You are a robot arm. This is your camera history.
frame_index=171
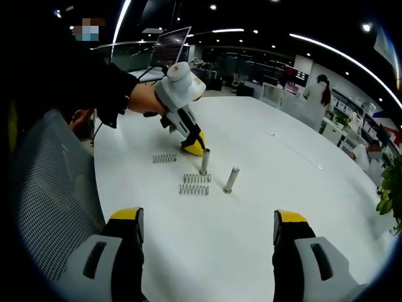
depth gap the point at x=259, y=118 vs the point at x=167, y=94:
43.9 centimeters.
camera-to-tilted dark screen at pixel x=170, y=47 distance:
47.9 centimeters.
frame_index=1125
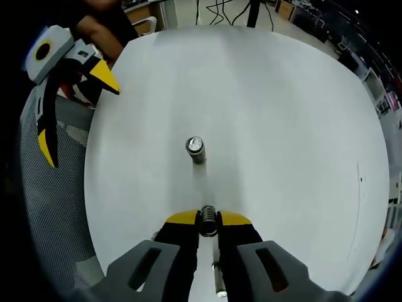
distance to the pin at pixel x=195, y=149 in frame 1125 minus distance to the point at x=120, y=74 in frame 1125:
-10.5 centimeters.
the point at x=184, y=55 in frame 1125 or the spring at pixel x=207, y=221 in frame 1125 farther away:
The point at x=184, y=55 in frame 1125.
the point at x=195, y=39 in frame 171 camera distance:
406.6 centimeters.
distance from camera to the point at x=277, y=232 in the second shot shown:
13.7 centimeters.
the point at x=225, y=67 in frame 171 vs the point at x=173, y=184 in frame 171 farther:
The point at x=225, y=67 in frame 171.
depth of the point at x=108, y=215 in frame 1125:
14.4 centimeters.
